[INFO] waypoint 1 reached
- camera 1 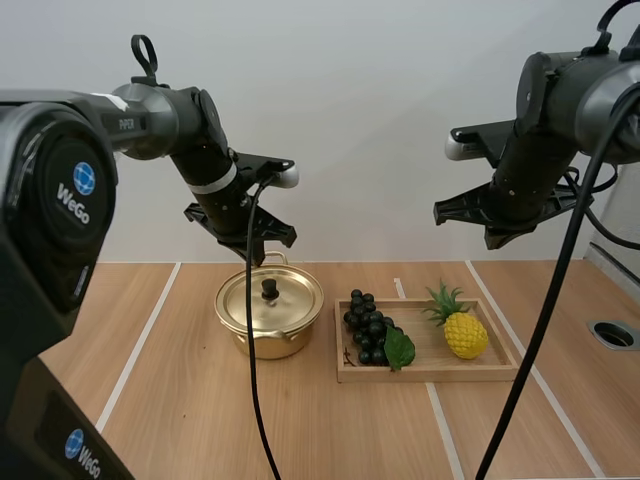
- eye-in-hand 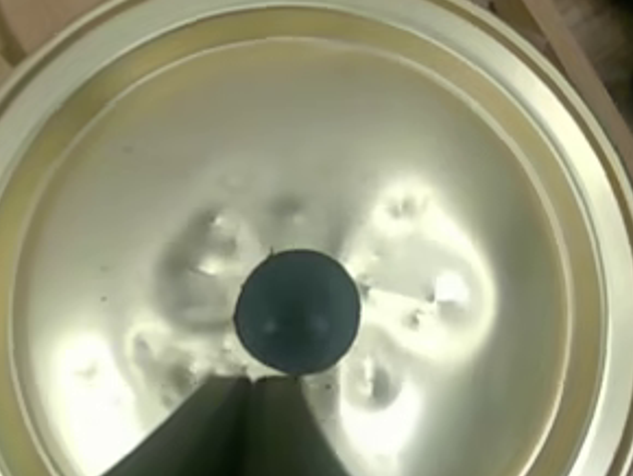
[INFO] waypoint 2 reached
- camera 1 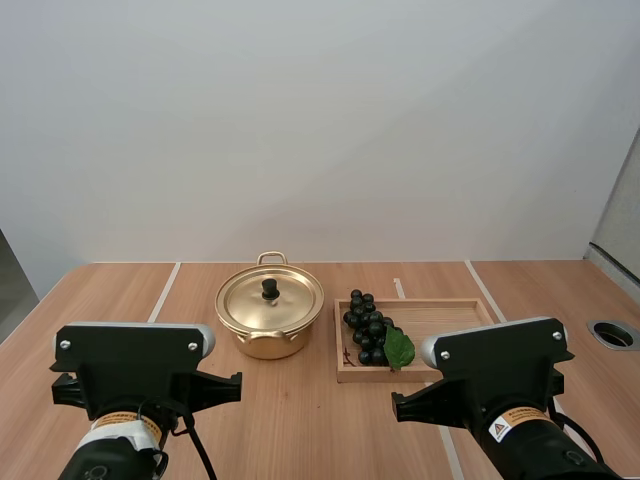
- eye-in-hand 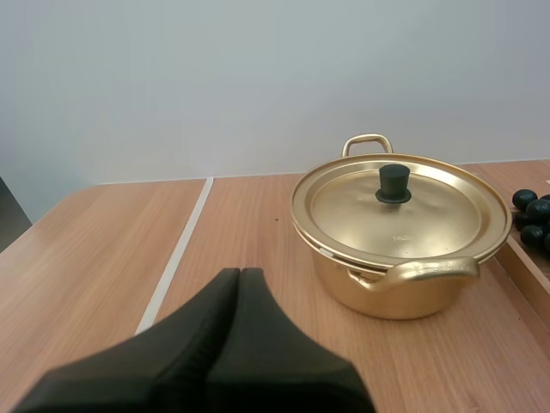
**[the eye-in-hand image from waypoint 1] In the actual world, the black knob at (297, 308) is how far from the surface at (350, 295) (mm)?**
11 mm

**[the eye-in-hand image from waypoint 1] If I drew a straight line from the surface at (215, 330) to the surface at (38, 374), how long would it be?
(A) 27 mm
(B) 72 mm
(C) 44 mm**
C

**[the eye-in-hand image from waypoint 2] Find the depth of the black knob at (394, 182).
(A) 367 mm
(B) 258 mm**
B

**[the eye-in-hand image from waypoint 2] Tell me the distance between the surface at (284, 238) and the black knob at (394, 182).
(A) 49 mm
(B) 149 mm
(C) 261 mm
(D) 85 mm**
B

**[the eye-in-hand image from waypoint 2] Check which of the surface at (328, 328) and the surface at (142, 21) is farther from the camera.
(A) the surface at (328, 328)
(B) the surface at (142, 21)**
B

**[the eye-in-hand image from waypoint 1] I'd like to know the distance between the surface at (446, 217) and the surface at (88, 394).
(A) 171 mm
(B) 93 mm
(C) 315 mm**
B

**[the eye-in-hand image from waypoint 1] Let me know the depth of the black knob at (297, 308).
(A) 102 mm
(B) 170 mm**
B

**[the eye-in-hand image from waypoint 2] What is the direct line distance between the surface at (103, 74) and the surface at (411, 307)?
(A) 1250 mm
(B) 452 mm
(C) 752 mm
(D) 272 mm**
B

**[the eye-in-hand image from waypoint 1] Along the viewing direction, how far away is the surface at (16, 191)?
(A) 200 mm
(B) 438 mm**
A

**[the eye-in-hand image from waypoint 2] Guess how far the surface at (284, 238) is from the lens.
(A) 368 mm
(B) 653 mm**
A

